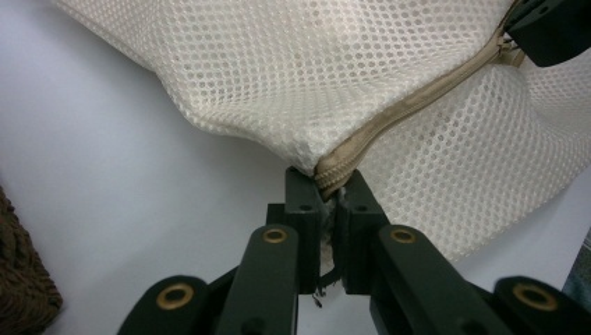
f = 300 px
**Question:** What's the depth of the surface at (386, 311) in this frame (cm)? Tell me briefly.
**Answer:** I'd estimate 6.8 cm.

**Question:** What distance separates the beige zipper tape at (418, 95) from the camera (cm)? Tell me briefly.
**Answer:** Somewhere near 10.9 cm.

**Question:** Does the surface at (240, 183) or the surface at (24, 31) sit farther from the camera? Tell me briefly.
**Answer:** The surface at (24, 31), it's more distant.

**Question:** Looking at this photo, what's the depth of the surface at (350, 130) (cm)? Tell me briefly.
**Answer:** Roughly 9.5 cm.

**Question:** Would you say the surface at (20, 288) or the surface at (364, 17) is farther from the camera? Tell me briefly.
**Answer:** The surface at (364, 17) is farther.

